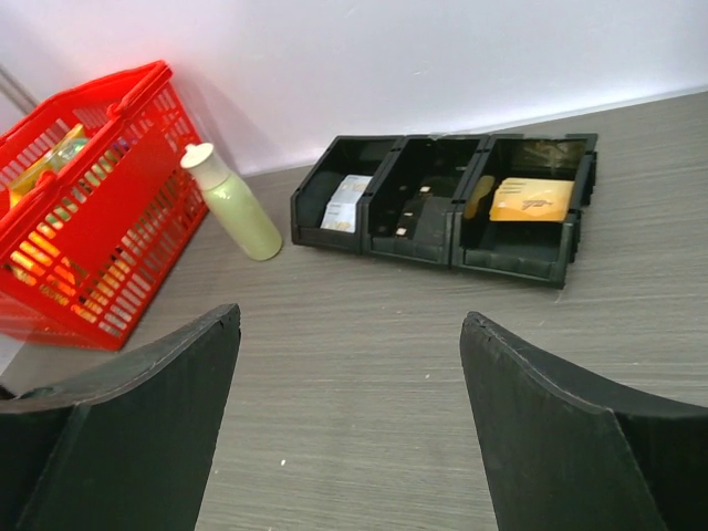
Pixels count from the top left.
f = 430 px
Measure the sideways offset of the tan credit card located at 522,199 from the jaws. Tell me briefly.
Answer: Should be 202 millimetres right.
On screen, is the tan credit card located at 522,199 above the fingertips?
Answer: Yes.
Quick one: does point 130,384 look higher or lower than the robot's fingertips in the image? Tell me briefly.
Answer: In the image, point 130,384 appears lower than the robot's fingertips.
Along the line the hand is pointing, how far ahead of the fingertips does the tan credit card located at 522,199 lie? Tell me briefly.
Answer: 311 millimetres from the fingertips.
